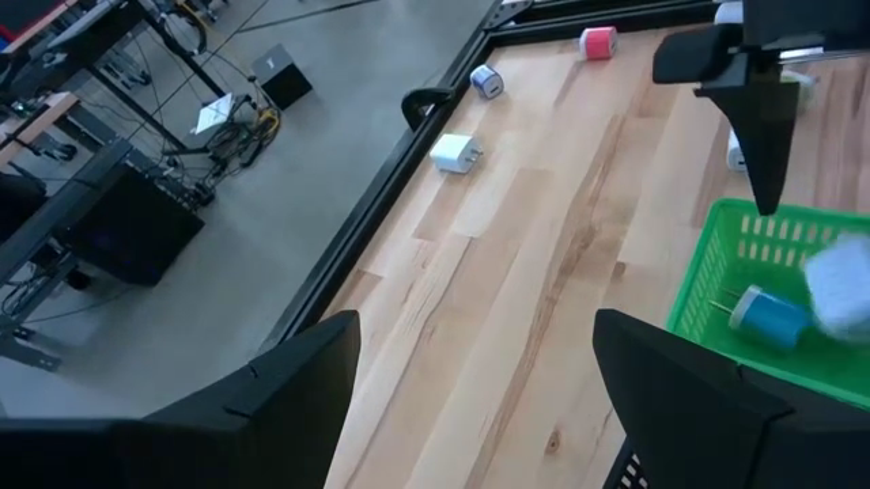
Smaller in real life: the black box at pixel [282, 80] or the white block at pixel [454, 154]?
The white block.
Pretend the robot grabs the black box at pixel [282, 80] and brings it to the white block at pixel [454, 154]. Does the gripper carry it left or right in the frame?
Right.
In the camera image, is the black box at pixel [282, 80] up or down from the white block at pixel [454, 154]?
Up.
